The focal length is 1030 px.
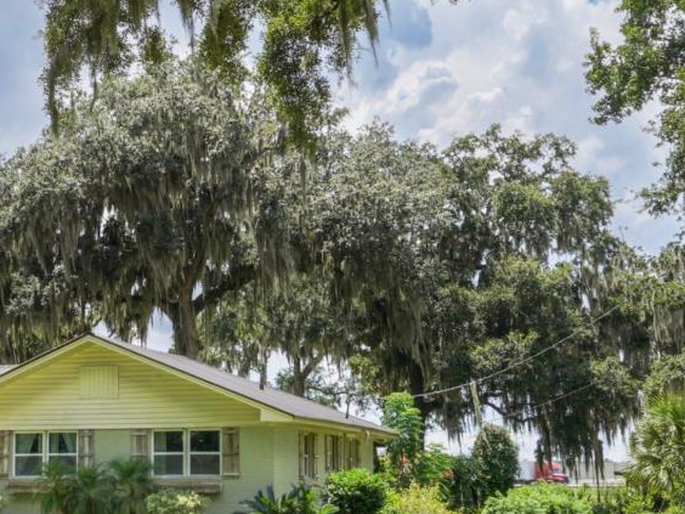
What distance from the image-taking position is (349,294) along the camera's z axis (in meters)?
31.5

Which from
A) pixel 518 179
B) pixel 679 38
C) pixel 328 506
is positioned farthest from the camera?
pixel 518 179

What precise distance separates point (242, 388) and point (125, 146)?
28.5 feet

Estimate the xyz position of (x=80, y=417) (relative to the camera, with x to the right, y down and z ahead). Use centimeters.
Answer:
(-587, 361, 2251)

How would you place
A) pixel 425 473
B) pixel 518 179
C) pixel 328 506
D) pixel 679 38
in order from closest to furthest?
pixel 328 506, pixel 679 38, pixel 425 473, pixel 518 179

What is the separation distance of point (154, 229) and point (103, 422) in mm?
7525

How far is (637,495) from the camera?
113 ft

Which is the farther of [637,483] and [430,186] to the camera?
[430,186]

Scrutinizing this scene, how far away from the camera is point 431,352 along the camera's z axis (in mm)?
35845

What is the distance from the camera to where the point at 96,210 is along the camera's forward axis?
1130 inches

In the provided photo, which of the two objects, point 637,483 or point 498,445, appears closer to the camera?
point 637,483

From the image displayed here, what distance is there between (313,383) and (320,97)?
3809cm

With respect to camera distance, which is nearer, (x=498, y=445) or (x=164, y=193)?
(x=164, y=193)

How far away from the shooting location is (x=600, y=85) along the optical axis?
27619 millimetres

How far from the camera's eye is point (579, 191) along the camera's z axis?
1576 inches

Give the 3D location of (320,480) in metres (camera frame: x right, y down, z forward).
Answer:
(-0.57, 5.34, 24.74)

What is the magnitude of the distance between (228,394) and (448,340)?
17.1 meters

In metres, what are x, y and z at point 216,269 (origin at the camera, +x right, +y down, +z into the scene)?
(-3.76, 0.36, 30.44)

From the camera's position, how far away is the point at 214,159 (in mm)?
28204

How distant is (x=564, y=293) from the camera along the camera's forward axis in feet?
124

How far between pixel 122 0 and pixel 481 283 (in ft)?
98.1

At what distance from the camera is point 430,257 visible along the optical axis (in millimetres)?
34021

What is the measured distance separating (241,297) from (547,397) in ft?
36.3
